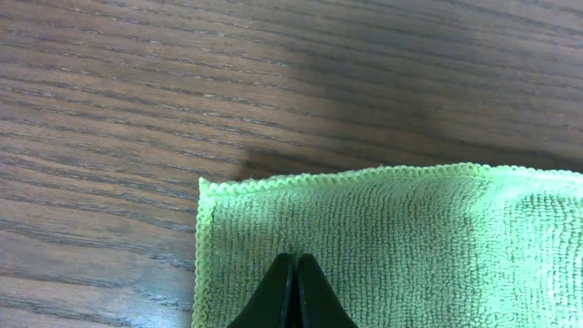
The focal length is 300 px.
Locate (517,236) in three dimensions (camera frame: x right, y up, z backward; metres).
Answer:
(0.079, -0.025, -0.103)

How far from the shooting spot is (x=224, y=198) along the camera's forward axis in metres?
0.101

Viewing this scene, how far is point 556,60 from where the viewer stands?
12.4 cm

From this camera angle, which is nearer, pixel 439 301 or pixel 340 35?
pixel 439 301

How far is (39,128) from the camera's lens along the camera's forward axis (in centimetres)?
10.4

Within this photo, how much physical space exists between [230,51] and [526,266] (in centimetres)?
13.3

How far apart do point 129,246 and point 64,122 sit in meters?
0.051

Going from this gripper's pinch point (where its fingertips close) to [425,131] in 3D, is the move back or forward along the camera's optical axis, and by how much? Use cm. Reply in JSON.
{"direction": "forward", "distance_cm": 1.8}

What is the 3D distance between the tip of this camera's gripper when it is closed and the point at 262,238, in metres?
0.014

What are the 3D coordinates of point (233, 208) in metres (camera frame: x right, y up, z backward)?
(-0.020, -0.015, -0.100)

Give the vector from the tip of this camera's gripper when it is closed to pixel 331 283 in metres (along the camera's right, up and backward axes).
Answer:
(0.013, -0.006, -0.003)

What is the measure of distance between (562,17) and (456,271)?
12.2 centimetres

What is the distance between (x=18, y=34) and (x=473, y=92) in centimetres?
17.8

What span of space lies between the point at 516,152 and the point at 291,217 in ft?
0.298

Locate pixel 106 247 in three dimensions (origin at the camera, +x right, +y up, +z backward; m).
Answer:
(-0.062, -0.027, -0.097)

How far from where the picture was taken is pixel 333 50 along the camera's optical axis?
0.118 m

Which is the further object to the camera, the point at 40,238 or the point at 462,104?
the point at 462,104

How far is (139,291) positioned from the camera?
9.5 centimetres

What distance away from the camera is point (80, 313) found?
3.63 inches

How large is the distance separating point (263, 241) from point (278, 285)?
0.093 ft

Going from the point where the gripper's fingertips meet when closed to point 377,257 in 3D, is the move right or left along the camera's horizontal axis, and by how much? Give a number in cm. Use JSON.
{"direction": "right", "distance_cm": 2.9}

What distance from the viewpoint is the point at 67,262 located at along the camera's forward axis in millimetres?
95

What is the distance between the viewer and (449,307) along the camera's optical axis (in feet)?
0.319

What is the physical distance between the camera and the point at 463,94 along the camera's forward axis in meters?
0.118
